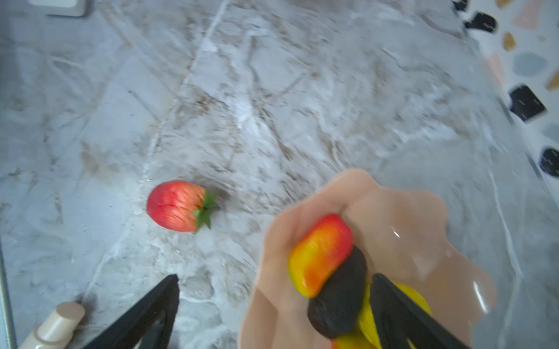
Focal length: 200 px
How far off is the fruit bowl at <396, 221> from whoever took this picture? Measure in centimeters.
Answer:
23.0 centimeters
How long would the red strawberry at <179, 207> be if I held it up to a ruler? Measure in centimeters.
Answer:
6.6 centimeters
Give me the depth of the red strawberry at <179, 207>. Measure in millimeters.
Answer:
193 millimeters
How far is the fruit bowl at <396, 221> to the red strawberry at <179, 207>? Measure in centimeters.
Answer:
24.1 centimeters
